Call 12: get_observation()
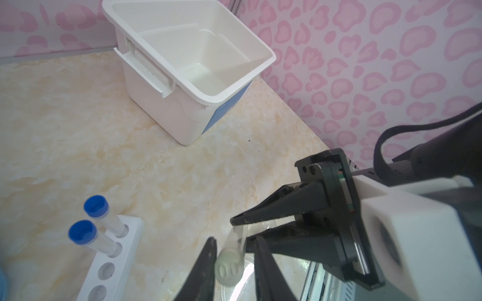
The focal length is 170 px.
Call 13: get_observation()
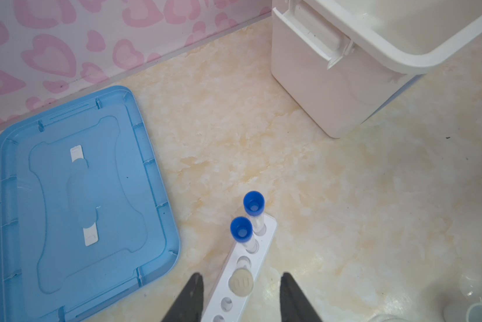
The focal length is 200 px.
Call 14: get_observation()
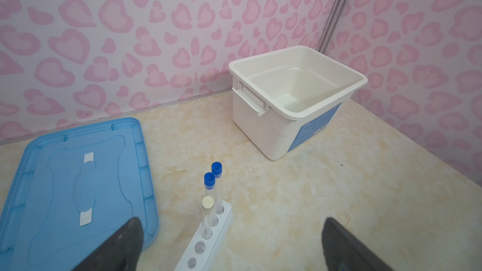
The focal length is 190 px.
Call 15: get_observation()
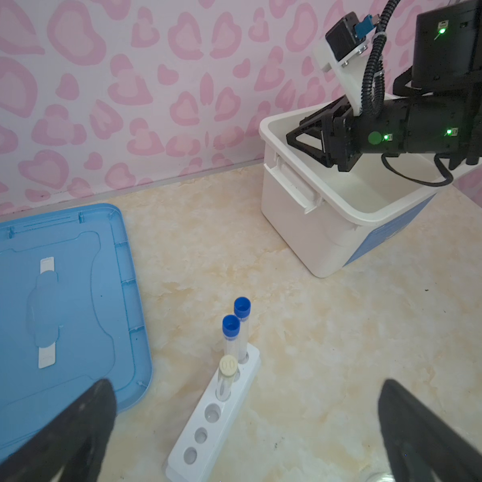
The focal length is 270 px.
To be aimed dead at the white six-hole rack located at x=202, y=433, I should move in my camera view down.
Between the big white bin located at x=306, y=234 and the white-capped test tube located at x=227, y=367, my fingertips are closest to the white-capped test tube.
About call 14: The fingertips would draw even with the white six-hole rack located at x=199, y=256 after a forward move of 4.4 inches.
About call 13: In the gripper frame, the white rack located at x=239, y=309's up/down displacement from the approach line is 5.4 inches down.
